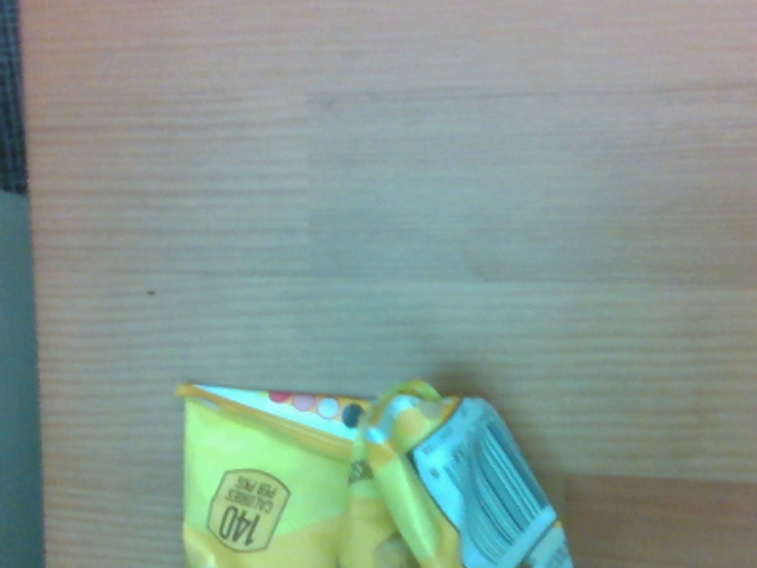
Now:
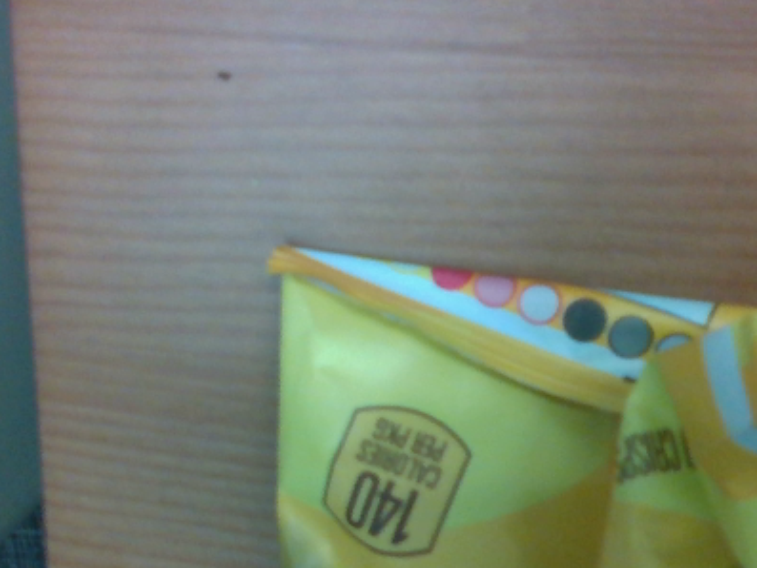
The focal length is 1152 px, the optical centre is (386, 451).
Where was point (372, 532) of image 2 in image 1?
[234, 540]
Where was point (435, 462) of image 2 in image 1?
[270, 498]
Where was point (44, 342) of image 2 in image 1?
[47, 449]
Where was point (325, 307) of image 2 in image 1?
[208, 416]
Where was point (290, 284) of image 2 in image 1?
[189, 404]
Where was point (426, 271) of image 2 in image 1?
[265, 393]
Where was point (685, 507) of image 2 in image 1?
[377, 494]
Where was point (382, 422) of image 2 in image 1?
[240, 478]
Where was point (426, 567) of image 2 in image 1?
[264, 557]
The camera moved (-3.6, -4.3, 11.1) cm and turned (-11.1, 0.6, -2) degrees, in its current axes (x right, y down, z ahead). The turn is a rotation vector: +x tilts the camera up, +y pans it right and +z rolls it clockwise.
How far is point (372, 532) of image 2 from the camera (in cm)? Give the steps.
Match in image 1: (234, 540)
Lens distortion: small
With the camera's turn undone = (234, 540) rotated by (11.1, -0.6, 2) degrees = (222, 310)
Shift in y = 310 - 532 = -222 px
Pixels from centre = 310 - 451 = -141 px
Depth = (focal length * move down - pixels from centre * move ahead) / shift = (1152 * (-4.3) - (-141) * 11.1) / (-222) = (-4953.6 - (-1565.1)) / (-222) = -3388.5 / (-222) = 15.3 cm
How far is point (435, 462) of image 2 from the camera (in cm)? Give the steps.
Match in image 1: (270, 498)
Lens distortion: small
With the camera's turn undone = (270, 498) rotated by (11.1, -0.6, 2) degrees = (259, 269)
Shift in y = 269 - 462 = -193 px
Pixels from centre = 269 - 451 = -182 px
Depth = (focal length * move down - pixels from centre * move ahead) / shift = (1152 * (-4.3) - (-182) * 11.1) / (-193) = (-4953.6 - (-2020.2)) / (-193) = -2933.4 / (-193) = 15.2 cm
